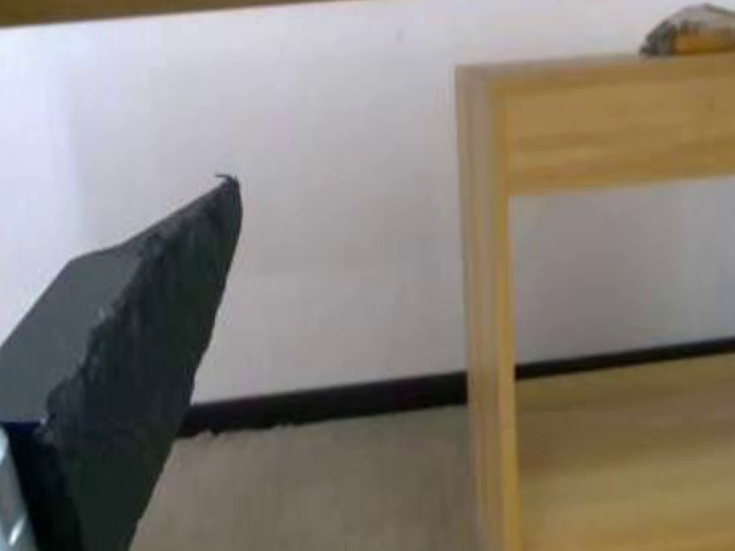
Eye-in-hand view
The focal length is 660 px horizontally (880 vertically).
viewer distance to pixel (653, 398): 1.010 m
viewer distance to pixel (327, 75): 1.185 m
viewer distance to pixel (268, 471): 1.196 m
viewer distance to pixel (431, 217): 1.233 m
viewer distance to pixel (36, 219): 1.255 m
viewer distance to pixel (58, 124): 1.217 m
